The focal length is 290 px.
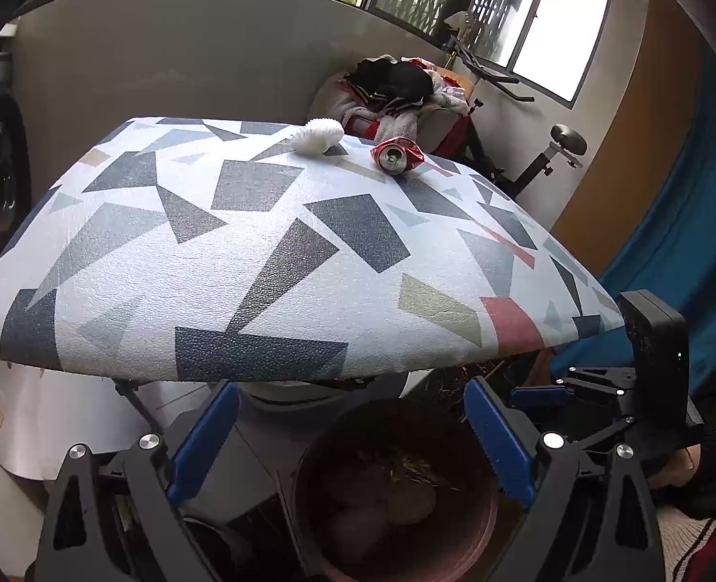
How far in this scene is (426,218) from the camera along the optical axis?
0.385m

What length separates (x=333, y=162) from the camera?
446 mm

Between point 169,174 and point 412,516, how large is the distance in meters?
0.602

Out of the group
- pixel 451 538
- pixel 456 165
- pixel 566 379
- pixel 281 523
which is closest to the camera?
pixel 566 379

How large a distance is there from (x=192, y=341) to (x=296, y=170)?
0.998ft

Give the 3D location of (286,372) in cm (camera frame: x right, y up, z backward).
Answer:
(-4.6, -5.3, -18.1)

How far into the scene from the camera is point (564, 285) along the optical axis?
15.58 inches

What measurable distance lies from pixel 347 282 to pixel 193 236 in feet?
0.480

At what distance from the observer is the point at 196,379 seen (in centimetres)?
15.8

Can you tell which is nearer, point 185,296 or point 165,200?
point 185,296

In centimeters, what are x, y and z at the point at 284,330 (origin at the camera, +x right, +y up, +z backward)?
(-5.0, -2.7, -19.4)

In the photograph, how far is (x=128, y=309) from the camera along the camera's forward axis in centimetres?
16.1

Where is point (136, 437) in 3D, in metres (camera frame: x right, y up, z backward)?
(-0.415, -0.274, -0.381)

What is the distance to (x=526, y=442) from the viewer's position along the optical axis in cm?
7.1

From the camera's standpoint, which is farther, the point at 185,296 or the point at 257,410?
the point at 257,410

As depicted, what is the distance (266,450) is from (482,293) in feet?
1.746

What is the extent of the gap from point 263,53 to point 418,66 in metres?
0.645

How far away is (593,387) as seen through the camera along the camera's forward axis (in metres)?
0.179

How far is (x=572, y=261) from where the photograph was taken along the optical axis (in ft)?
1.650

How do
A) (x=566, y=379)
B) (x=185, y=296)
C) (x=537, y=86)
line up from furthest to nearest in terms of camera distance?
(x=537, y=86) → (x=566, y=379) → (x=185, y=296)

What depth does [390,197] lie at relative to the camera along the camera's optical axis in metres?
0.403

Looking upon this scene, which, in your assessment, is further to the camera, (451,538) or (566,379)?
(451,538)

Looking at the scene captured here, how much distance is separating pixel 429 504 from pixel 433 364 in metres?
0.314
